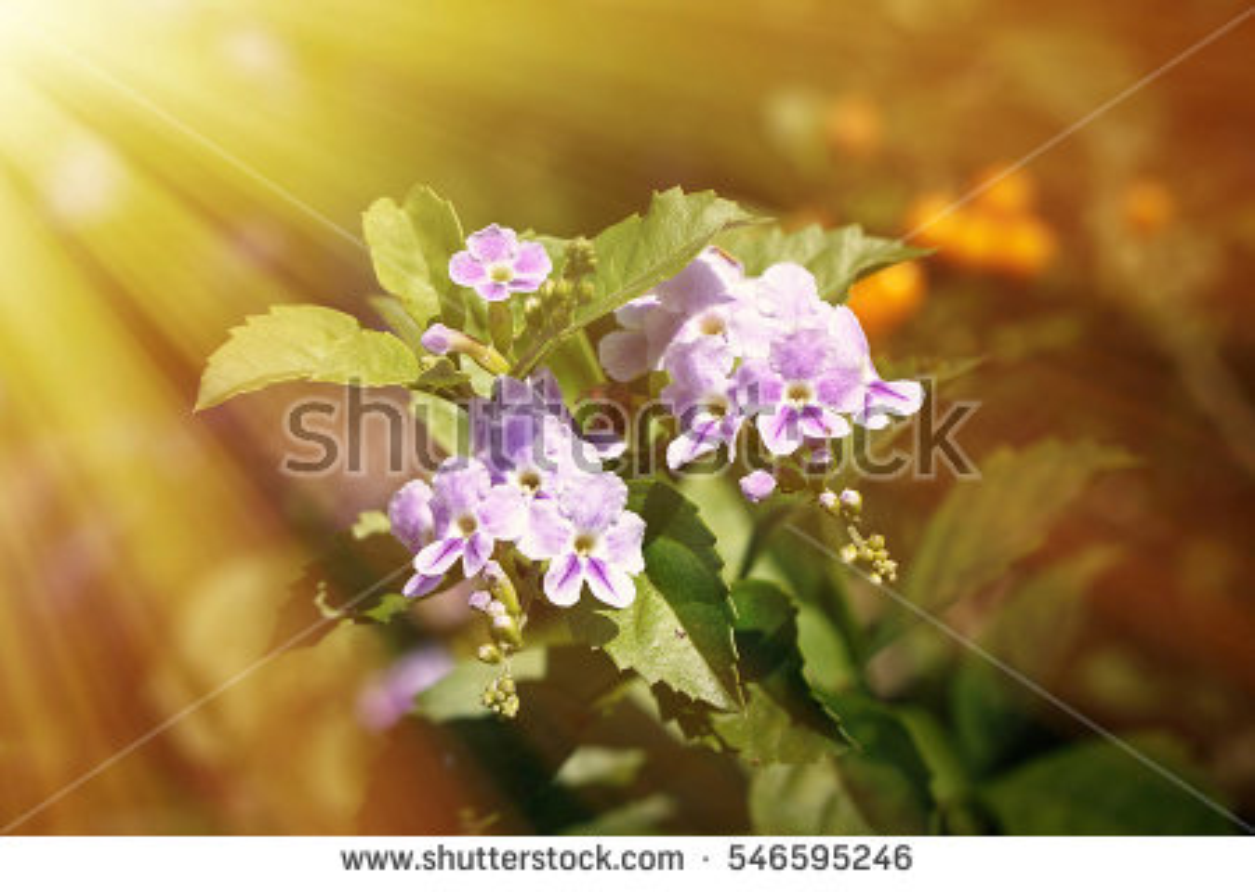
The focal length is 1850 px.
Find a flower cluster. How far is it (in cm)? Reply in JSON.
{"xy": [754, 363], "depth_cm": 24.8}
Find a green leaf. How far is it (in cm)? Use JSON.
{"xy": [1103, 795], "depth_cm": 32.5}
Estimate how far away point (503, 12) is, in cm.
47.8
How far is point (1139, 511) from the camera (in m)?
0.446
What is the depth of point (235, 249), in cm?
41.8
